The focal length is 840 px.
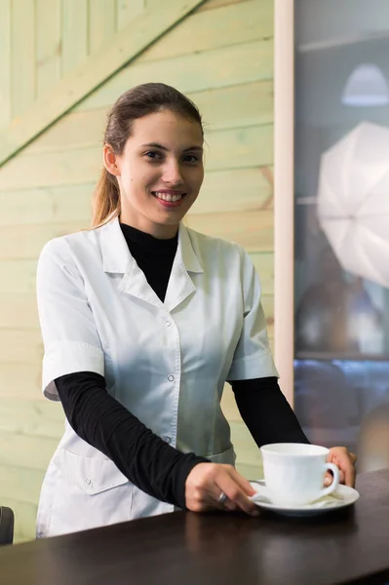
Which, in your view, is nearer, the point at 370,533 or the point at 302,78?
the point at 370,533

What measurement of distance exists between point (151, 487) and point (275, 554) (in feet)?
1.05

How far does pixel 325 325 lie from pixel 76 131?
4.41ft

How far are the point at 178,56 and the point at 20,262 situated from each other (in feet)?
3.36

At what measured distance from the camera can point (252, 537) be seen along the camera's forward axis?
1.09 metres

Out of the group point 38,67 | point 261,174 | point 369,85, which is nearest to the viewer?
point 369,85

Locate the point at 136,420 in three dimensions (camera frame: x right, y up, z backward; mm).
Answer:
(-95, -208, -1358)

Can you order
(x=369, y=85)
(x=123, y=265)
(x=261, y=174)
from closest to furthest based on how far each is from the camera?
1. (x=123, y=265)
2. (x=369, y=85)
3. (x=261, y=174)

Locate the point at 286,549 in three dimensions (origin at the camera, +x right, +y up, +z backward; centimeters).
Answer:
(11, -32, -104)

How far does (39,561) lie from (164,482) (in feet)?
1.02

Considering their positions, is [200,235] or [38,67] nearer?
[200,235]

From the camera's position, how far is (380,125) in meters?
2.25

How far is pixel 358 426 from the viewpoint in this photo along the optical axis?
7.46 feet

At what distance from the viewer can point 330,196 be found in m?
2.31

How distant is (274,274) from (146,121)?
3.44 ft

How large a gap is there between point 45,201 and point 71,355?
182cm

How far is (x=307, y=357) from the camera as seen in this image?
7.66ft

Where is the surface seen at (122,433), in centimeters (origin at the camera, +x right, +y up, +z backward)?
(-12, -23, -134)

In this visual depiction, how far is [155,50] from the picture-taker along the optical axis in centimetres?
294

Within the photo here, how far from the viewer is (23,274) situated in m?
3.28

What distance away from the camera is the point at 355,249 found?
227cm

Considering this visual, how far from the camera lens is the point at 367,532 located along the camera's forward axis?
111 cm

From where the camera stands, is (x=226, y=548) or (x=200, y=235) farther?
(x=200, y=235)
